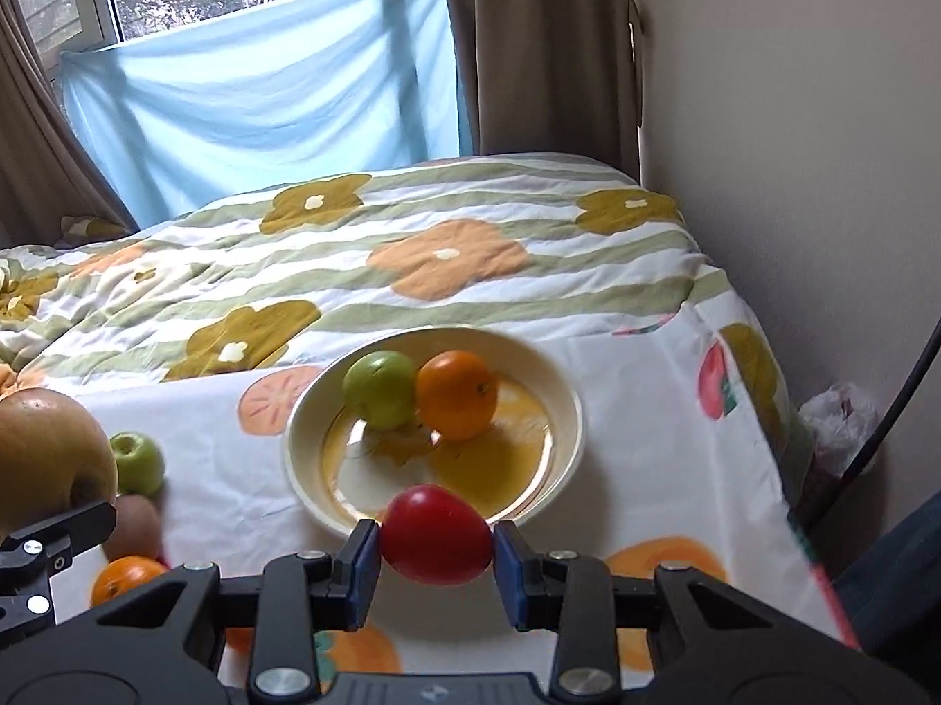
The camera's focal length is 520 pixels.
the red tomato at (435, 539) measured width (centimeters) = 3.1
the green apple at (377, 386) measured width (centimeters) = 5.1
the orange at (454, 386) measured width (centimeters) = 5.3
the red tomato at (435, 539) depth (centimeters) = 13.3
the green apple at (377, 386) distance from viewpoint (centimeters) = 34.6
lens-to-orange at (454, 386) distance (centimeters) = 32.8
